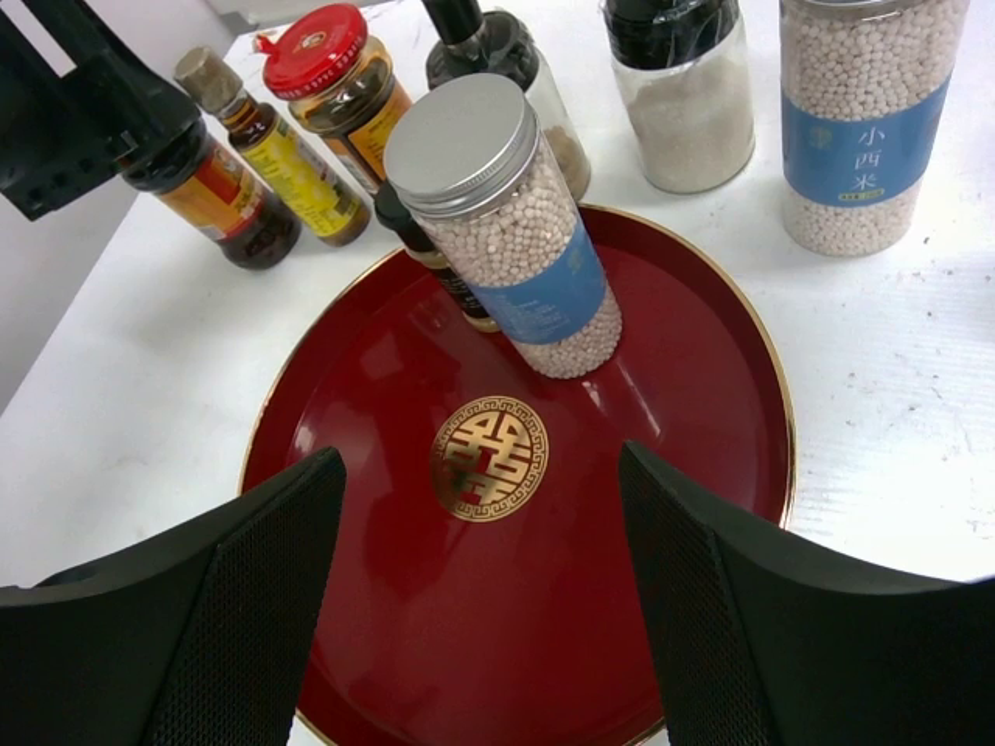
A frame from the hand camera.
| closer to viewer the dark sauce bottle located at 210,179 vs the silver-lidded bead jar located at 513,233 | silver-lidded bead jar |
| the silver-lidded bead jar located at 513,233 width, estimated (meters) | 0.05 |
